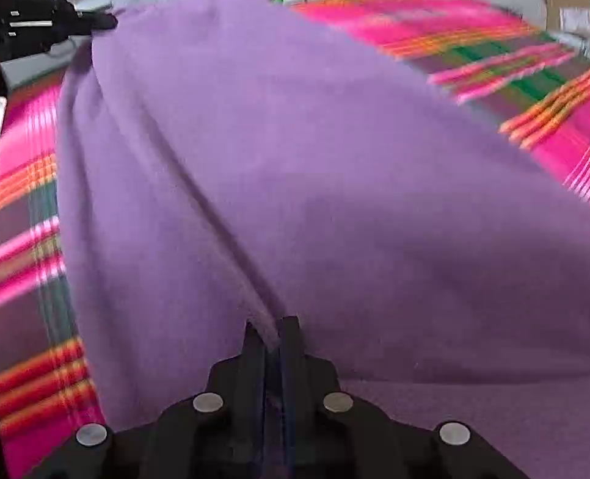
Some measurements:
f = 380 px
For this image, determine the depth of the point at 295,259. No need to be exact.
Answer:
0.15 m from the camera.
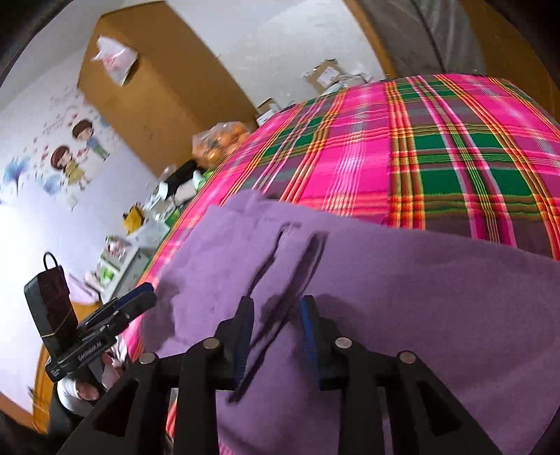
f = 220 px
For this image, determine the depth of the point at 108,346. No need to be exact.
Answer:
0.13 m from the camera.
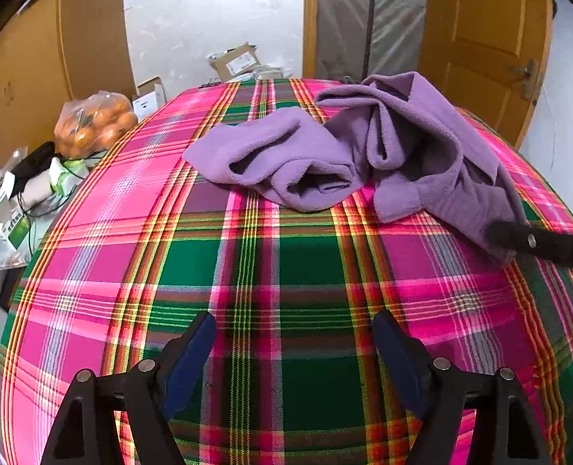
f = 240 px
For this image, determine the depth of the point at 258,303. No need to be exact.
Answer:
0.13 m from the camera.
